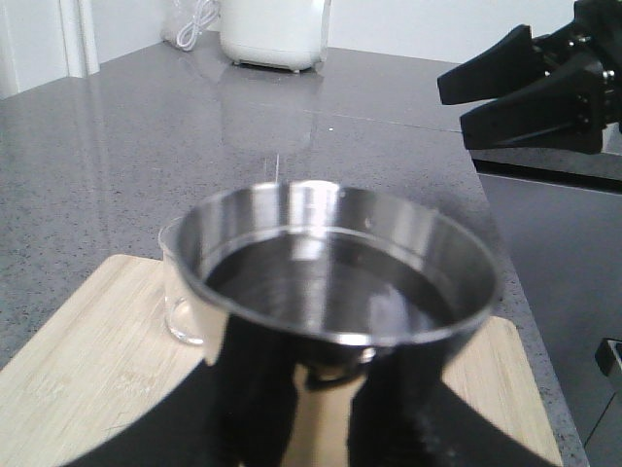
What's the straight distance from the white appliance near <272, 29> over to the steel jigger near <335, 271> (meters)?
0.852 meters.
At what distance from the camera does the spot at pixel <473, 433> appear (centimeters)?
7.0 centimeters.
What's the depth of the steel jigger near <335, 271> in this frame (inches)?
4.6 inches.
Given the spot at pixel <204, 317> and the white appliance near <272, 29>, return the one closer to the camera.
The spot at pixel <204, 317>.
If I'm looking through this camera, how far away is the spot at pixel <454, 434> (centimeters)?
6.9 centimeters.
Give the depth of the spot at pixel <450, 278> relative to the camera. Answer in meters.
0.097 meters.
